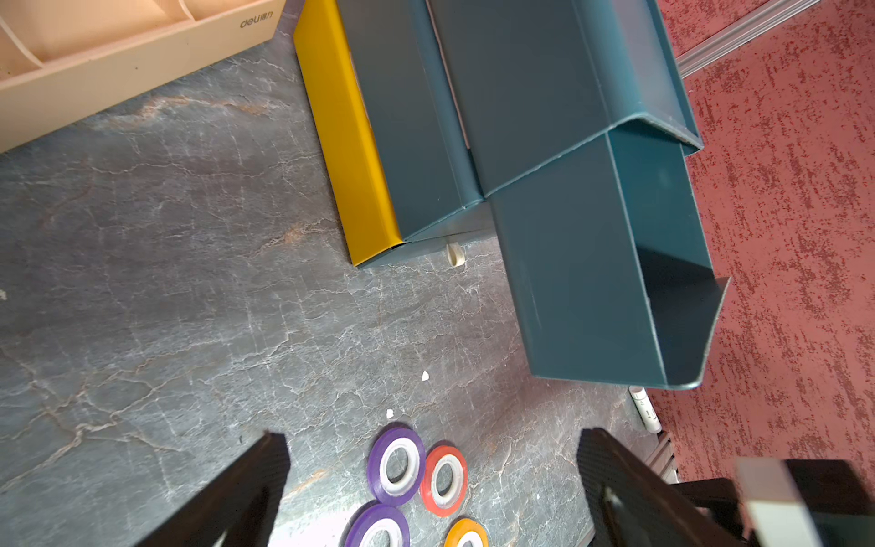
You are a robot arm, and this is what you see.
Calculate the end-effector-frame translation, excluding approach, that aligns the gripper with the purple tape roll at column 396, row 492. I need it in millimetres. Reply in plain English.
30 mm to the left and 177 mm down in the gripper's frame.
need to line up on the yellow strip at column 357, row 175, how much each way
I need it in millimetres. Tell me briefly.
58 mm to the left and 44 mm up.
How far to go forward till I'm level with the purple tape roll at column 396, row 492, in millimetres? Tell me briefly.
The purple tape roll at column 396, row 492: 85 mm.
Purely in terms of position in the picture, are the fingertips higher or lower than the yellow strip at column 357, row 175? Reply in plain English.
The fingertips are lower in the picture.
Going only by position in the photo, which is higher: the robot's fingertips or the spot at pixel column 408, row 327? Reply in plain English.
The spot at pixel column 408, row 327 is higher in the photo.
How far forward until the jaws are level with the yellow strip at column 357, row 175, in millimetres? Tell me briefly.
Something like 176 mm.
